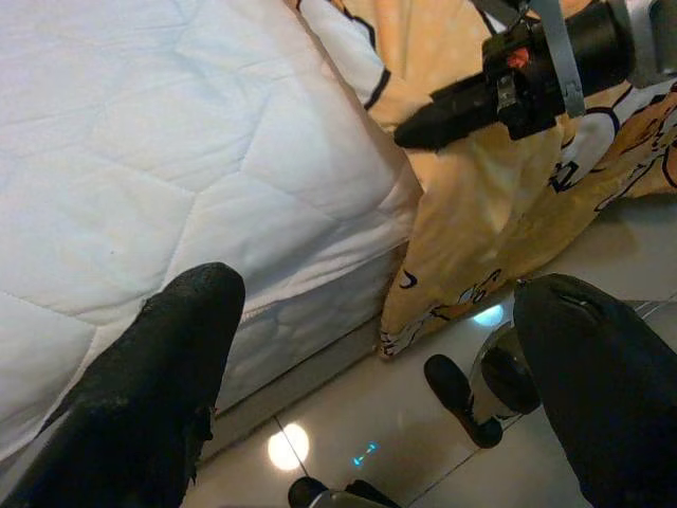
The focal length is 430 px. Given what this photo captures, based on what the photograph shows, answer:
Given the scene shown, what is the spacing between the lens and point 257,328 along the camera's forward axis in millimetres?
375

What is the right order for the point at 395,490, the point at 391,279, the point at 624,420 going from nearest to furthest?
the point at 624,420 → the point at 391,279 → the point at 395,490

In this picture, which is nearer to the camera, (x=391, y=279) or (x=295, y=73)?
(x=295, y=73)

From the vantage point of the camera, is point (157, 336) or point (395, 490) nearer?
point (157, 336)

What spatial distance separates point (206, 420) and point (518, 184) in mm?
364

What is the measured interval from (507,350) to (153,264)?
405mm

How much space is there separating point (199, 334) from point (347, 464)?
30.03 inches

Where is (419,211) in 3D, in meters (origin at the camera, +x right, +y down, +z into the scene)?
(0.062, -0.036, 0.346)

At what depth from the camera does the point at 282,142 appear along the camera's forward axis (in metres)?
0.318

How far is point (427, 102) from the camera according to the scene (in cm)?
28.7

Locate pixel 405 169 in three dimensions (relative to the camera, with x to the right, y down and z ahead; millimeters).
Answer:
(50, -68, 338)

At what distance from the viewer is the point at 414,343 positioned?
836mm

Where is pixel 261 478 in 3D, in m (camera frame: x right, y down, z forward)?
(-0.137, 0.381, 0.736)

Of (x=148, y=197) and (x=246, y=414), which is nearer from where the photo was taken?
(x=148, y=197)

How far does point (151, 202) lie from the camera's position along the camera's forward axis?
0.296 meters

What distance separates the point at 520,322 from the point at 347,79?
0.878 feet

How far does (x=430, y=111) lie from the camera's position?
0.281m

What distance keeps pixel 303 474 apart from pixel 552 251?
1.869 feet

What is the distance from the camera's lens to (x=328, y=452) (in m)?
0.759

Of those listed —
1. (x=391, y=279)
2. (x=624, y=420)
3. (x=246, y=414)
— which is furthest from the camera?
(x=246, y=414)

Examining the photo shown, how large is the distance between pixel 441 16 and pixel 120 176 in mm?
272

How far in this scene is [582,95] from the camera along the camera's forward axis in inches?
9.04

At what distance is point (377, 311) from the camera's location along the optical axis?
0.527 m
